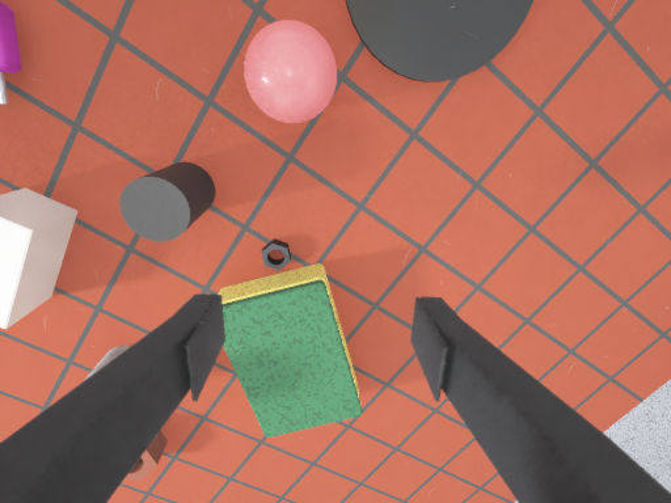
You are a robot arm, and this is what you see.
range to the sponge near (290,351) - 212 mm
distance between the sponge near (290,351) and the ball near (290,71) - 153 mm
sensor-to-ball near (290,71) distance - 142 mm
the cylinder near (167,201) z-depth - 156 mm
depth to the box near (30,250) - 174 mm
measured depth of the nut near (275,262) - 216 mm
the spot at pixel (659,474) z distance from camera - 1742 mm
